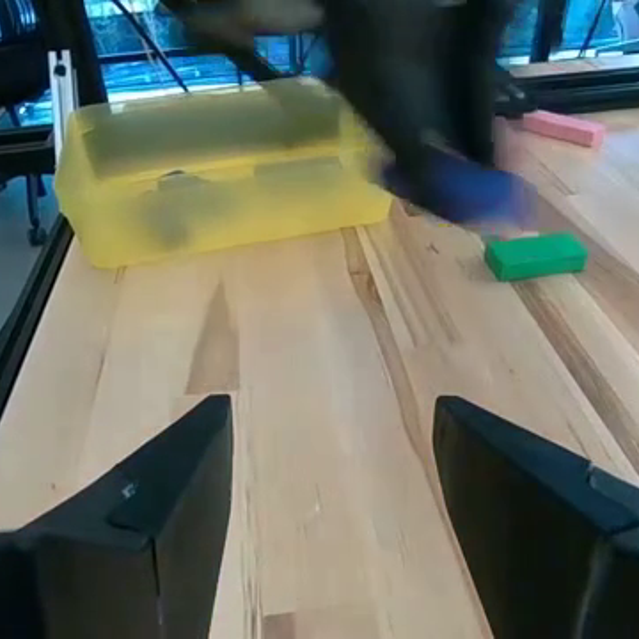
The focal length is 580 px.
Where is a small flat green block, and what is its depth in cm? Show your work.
Position in the image: (535, 254)
Opposite edges: (487, 263), (584, 249)
Span in pixels = sqrt((584 - 487)^2 + (263 - 249)^2) = 98 px
True span: about 6.4 cm
Depth = focal length * true span / span in pixels = 580 * 6.4 / 98 = 37.9 cm
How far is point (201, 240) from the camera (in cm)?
43.1
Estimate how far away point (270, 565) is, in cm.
23.9
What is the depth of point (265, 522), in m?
0.255
